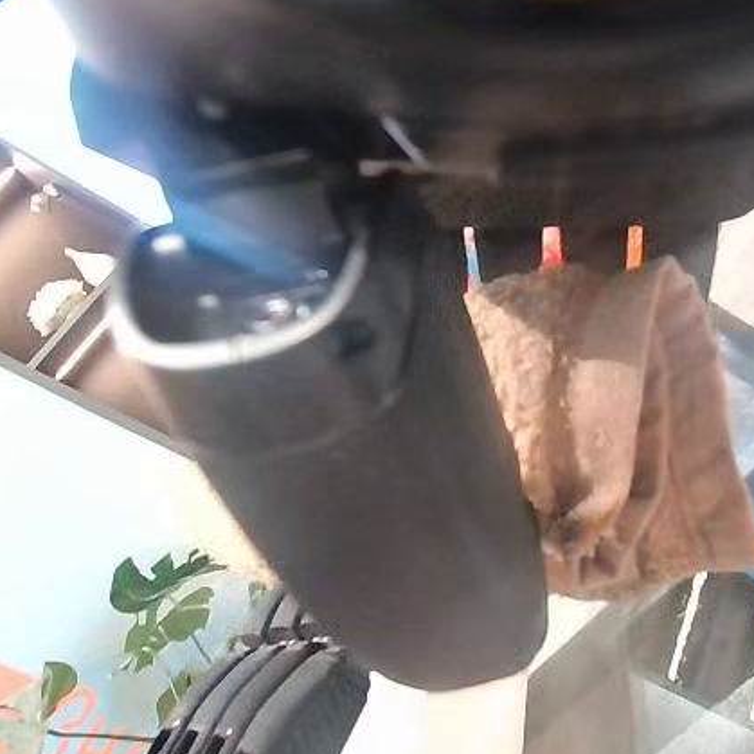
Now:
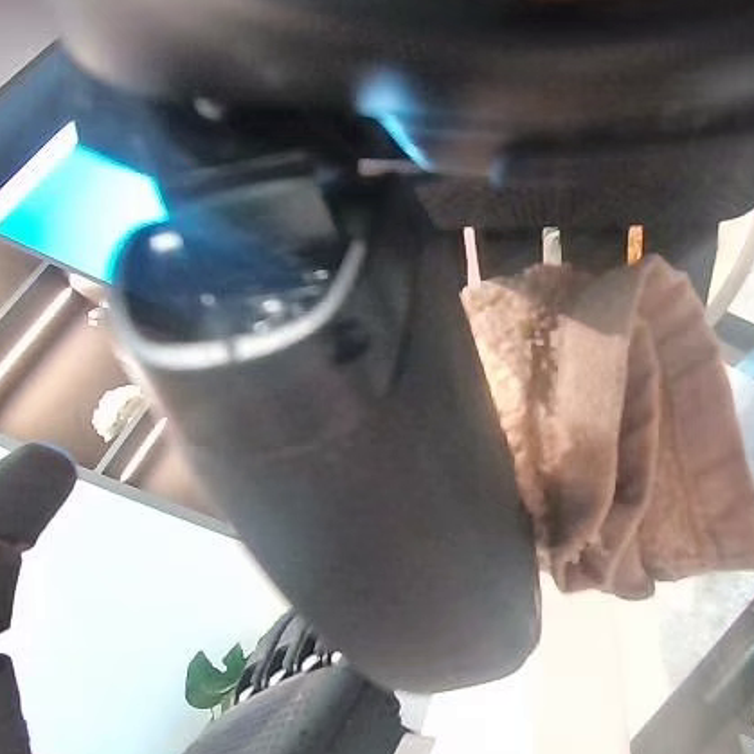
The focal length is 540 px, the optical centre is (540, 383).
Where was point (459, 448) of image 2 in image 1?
on the gripper
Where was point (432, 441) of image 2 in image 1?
on the gripper
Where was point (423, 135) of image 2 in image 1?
on the gripper
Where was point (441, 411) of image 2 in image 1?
on the gripper
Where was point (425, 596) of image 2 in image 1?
on the gripper
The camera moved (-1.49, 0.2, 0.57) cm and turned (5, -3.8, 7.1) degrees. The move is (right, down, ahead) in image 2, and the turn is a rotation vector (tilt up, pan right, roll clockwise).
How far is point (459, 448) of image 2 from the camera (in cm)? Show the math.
In image 1: it moves with the camera, so can't triangulate
Depth by eye ≈ 6.7 cm
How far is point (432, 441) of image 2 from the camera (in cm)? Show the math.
In image 1: it moves with the camera, so can't triangulate
Depth by eye ≈ 6.3 cm
